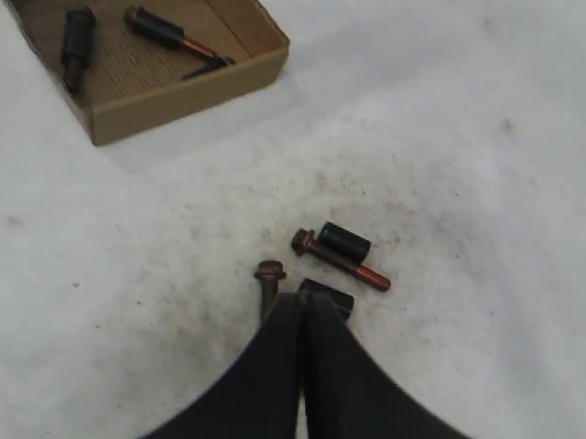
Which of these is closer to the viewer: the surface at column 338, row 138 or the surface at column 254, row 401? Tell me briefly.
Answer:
The surface at column 254, row 401, it seems.
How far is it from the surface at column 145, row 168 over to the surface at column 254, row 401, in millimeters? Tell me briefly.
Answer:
About 256 millimeters.
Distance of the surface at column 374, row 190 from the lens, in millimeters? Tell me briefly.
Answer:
Maybe 351 millimeters.
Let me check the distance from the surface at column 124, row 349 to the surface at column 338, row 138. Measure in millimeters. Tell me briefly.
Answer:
They're about 219 millimeters apart.
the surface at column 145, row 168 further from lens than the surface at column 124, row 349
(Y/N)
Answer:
Y
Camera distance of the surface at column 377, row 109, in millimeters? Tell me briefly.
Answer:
I'd say 395 millimeters.
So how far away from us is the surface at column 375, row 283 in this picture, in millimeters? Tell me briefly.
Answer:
Somewhere near 305 millimeters.
